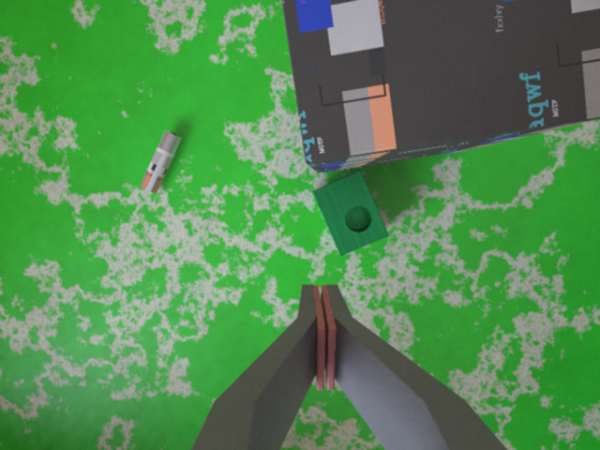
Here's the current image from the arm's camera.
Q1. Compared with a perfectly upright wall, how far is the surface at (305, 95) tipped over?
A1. 90 deg

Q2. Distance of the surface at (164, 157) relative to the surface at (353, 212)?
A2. 20.4cm

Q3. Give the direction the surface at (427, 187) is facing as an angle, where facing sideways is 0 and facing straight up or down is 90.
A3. 90 deg

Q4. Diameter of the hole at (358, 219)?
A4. 2.5cm

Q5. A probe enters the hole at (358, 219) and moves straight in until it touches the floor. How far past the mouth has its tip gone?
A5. 2.7cm

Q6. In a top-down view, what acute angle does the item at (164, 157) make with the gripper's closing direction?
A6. 63 deg

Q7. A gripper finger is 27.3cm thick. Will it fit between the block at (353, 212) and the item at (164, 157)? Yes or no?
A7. no

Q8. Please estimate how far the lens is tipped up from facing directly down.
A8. 7 deg

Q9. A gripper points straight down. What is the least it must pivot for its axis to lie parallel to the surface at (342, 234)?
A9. 90 deg

